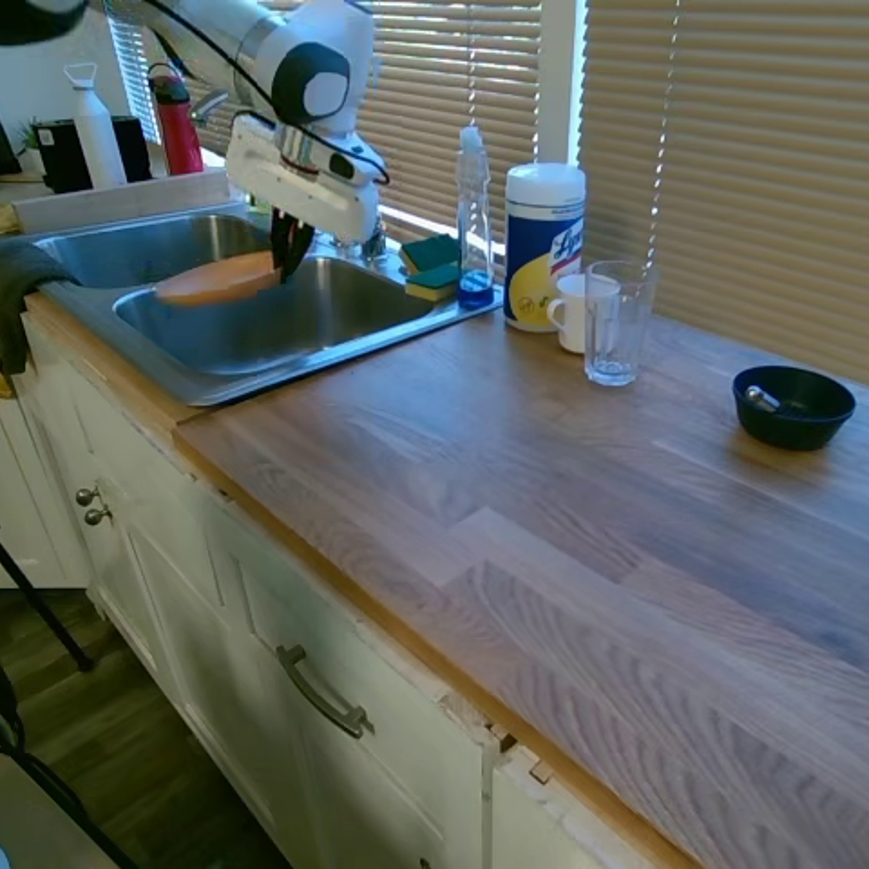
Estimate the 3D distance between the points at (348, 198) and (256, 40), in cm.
20.2
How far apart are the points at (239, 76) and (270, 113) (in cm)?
4.1
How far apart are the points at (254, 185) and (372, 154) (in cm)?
15.6
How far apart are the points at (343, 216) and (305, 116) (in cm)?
14.9
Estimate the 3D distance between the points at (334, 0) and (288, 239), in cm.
28.4
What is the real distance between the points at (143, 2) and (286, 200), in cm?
36.9
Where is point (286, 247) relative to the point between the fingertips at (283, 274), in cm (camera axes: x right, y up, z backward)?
1.5, 2.7, 3.5
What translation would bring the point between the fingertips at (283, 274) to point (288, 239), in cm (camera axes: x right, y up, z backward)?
1.9, 3.5, 4.1
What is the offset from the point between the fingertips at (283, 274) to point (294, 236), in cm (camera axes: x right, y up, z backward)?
2.7, 3.8, 4.6
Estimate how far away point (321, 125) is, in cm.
79.8
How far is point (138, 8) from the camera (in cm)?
51.3
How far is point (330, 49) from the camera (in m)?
0.711
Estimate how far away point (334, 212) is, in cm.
86.4
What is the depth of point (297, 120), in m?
0.729
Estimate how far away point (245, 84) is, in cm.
70.3
